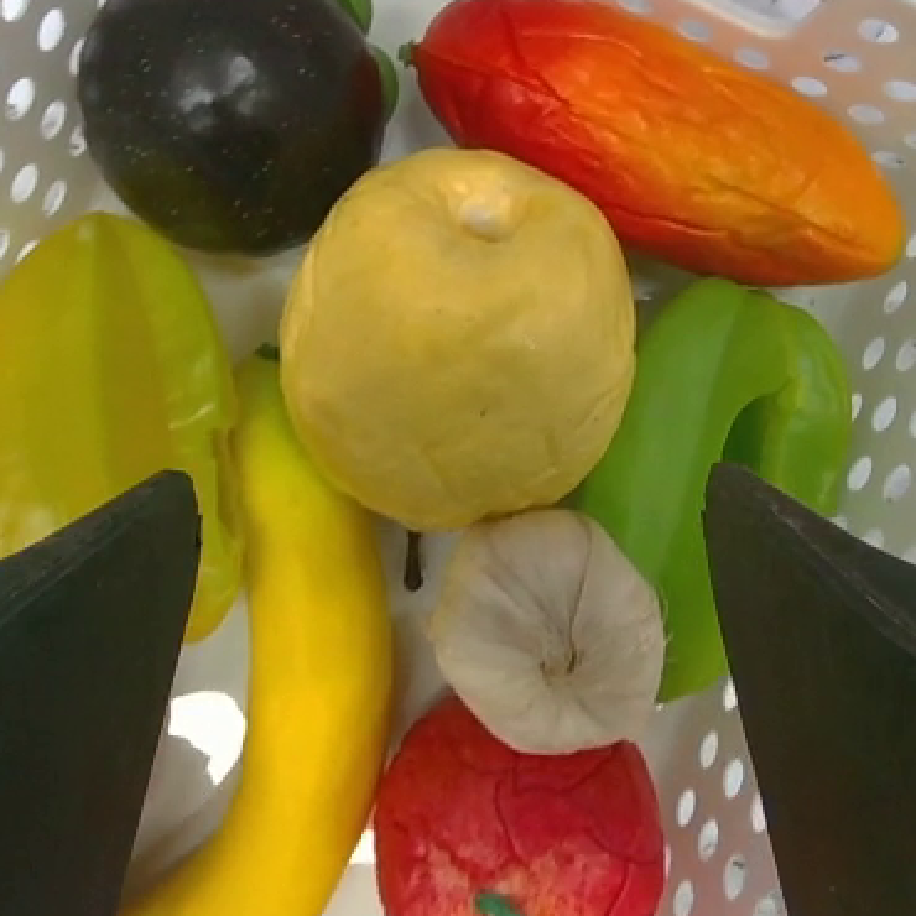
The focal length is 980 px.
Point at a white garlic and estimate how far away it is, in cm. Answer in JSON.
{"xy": [548, 642], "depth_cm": 18.4}
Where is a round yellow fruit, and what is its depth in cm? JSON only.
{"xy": [461, 298], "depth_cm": 17.2}
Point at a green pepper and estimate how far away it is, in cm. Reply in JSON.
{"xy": [741, 377], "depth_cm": 20.8}
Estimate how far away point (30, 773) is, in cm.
9.5
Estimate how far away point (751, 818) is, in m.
0.20
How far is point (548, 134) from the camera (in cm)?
20.0
